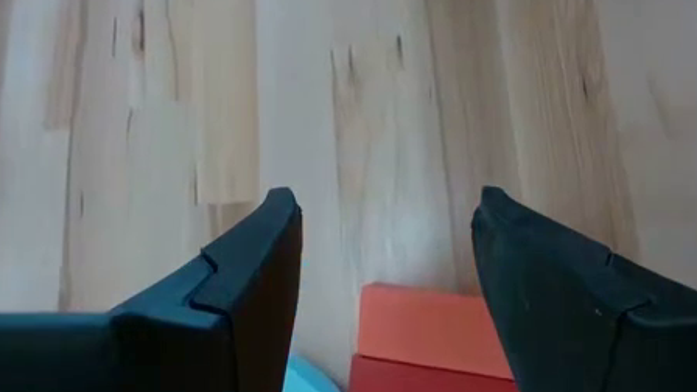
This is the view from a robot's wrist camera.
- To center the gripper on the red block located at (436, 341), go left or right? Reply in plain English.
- Relative to the gripper, the red block located at (436, 341) is on the right.
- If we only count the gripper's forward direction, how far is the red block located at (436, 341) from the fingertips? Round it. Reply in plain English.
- Along the gripper's pointing direction, the red block located at (436, 341) lies ahead of the fingertips by 3 inches.
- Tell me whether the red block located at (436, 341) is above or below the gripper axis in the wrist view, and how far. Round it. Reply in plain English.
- Viewed through the wrist-mounted camera, the red block located at (436, 341) is displaced vertically from the gripper's boresight by 4 inches down.
